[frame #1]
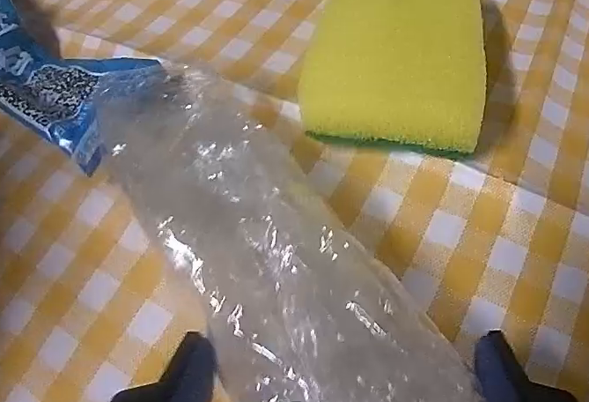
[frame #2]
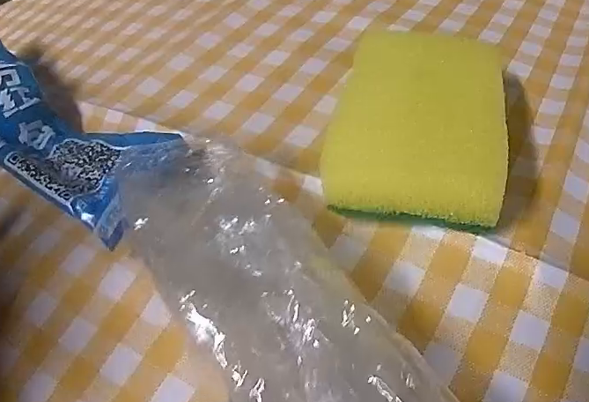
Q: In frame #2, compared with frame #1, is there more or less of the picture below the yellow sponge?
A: less
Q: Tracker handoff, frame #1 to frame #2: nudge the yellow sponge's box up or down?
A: down
